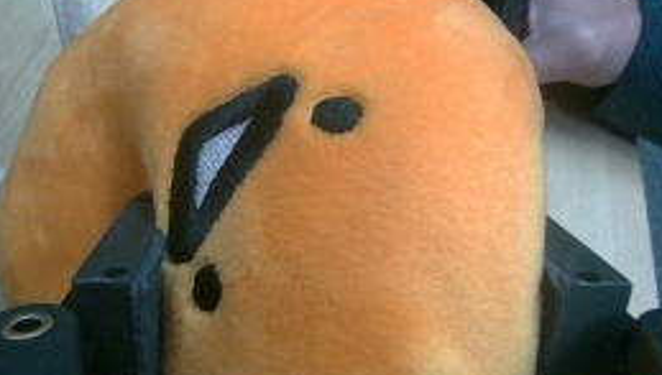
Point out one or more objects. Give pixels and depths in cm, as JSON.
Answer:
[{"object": "plush", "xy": [307, 159], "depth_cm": 7.9}]

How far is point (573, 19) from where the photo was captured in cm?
28.0

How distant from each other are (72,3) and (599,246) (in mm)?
252

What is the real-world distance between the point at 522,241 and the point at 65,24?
0.428ft

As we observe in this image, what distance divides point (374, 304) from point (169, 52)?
52 mm

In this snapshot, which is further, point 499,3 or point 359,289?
point 499,3

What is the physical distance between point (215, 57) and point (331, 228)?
0.033 metres

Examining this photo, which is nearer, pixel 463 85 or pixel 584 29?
pixel 463 85

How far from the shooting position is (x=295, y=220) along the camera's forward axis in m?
0.078

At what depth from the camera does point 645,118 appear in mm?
307

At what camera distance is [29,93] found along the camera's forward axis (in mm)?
285

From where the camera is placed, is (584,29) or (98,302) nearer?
(98,302)

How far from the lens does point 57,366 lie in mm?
59

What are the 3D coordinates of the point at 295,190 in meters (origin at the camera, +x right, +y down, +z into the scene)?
(-0.005, 0.000, 0.079)

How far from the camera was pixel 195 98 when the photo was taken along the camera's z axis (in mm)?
85

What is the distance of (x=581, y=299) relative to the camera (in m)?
0.076

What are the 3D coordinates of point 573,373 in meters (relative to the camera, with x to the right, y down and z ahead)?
(0.033, 0.026, 0.079)

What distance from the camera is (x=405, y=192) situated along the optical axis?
76 mm
